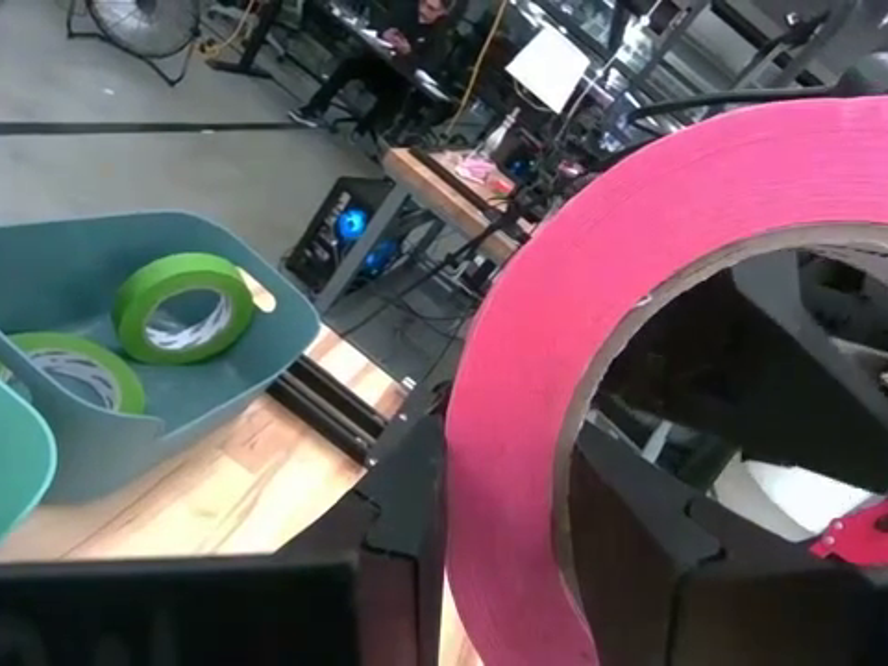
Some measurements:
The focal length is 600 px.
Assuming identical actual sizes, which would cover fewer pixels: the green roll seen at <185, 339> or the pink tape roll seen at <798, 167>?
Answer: the green roll
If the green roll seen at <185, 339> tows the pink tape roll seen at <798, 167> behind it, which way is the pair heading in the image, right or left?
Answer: left
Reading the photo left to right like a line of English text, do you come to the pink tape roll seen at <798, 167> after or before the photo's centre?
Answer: after
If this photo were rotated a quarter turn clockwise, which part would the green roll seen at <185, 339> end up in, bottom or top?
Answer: top
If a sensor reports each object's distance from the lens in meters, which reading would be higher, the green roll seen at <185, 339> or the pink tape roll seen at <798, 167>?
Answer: the green roll
